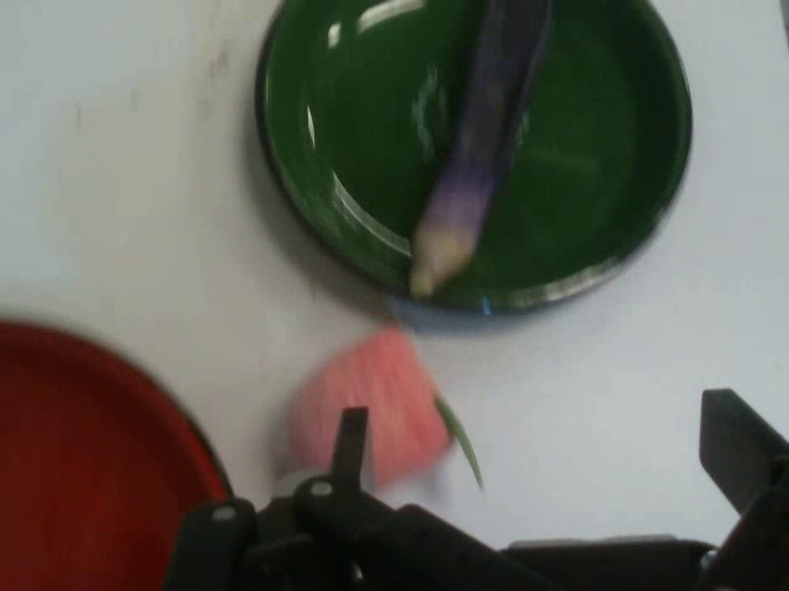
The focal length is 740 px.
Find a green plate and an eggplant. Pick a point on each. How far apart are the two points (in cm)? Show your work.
Green plate: at (363, 76), depth ≈ 40.5 cm
Eggplant: at (513, 36), depth ≈ 39.2 cm
Gap in the image plane ≈ 8.1 cm
Depth gap = 40.5 - 39.2 = 1.3 cm
Straight-line distance = √(gap in the image plane² + depth gap²) = √(8.1² + 1.3²) = 8.2 cm
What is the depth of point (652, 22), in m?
0.40
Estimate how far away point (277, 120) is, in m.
0.37
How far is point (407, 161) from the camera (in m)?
0.39
